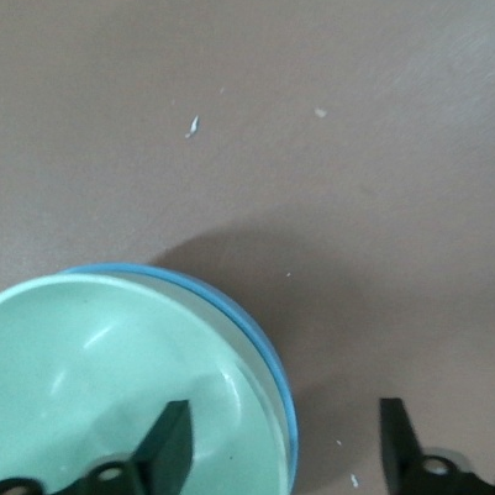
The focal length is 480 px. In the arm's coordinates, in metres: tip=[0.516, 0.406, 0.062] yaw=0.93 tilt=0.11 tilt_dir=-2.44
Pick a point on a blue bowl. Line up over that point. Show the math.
Blue bowl: pixel (267, 361)
Spot straight below the gripper: (285, 418)
Offset right in the picture ≈ -0.007 m
Offset up in the picture ≈ 0.020 m
Picture right, in the arm's axes = (cos(yaw), sin(yaw)) = (cos(0.93), sin(0.93)) = (0.598, 0.802)
Picture up, in the arm's axes = (-sin(yaw), cos(yaw)) = (-0.802, 0.598)
Move = offset right · picture right + offset up · picture up = -0.007 · (0.598, 0.802) + 0.020 · (-0.802, 0.598) = (-0.020, 0.006) m
Goal = tip + move = (0.516, 0.406) + (-0.020, 0.006) = (0.496, 0.412) m
Distance to move = √((-0.020)² + 0.006²) = 0.021 m
Lined up already (within 0.02 m)? 0.021 ≥ 0.02, so no
